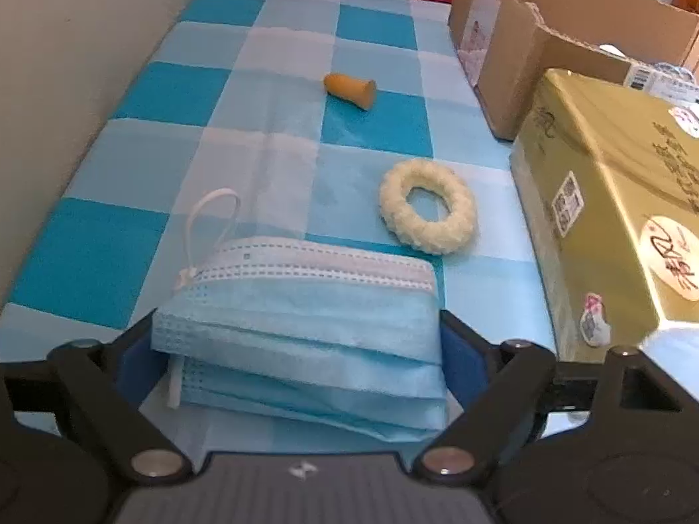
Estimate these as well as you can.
When the cardboard box @ (523, 16) is moved to the blue face mask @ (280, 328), does it go right or left in the photo?
left
State whether the blue face mask lies to the right or left of the cream scrunchie as seen in the image.
left
Would a robot that picked up the blue face mask and carried it to the cardboard box @ (523, 16) need to move it farther from the camera or closer to the camera?
farther
Is the measured width of the blue face mask below 7.6 centimeters? Yes or no?
yes
In the wrist camera image, which vertical direction is the cream scrunchie from the cardboard box @ (523, 16)? Reply with down or up.
down
